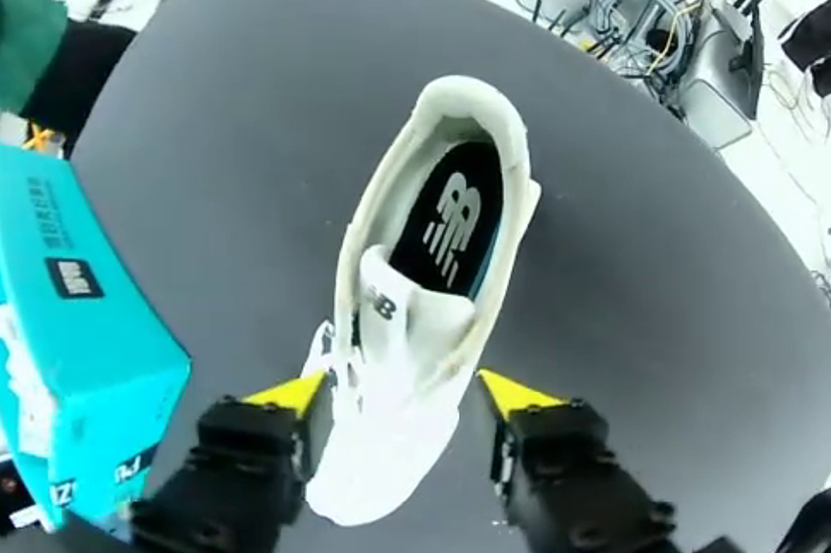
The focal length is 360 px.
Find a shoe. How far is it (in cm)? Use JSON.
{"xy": [449, 199], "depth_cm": 19.4}
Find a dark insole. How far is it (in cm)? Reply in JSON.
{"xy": [442, 250], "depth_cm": 19.6}
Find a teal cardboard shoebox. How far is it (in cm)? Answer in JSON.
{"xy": [110, 365], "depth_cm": 19.8}
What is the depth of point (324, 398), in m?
0.10
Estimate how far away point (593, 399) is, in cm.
21.7
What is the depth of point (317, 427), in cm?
9.5
